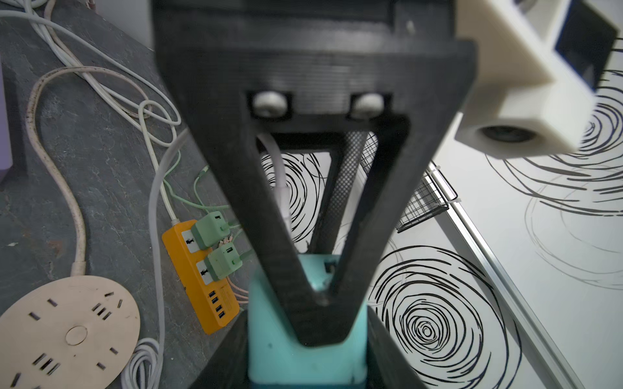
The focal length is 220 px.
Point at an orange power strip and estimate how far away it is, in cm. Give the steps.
Position in the image: (202, 296)
Edges: (177, 224), (225, 326)
Size in the image = sqrt((225 - 177)^2 + (326 - 224)^2) = 113 px
True size ≈ 15.7 cm
Distance = focal length * true size / size in the image = 220 * 15.7 / 113 = 30.6 cm
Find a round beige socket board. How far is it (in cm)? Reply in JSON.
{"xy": [67, 333], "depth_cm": 18.8}
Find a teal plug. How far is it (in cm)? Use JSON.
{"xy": [273, 357], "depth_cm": 6.8}
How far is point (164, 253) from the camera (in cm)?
32.3
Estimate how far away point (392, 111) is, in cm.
4.8
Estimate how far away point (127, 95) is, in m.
0.41
